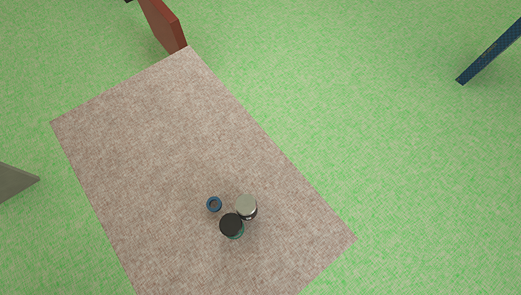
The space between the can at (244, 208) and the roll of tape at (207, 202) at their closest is 5.8 cm.
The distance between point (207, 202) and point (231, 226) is 16.4 cm.
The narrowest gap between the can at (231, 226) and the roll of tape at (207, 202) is 4.8 cm.
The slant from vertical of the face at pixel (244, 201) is 90 degrees.
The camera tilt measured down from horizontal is 66 degrees.
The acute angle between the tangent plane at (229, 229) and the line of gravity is 90 degrees.
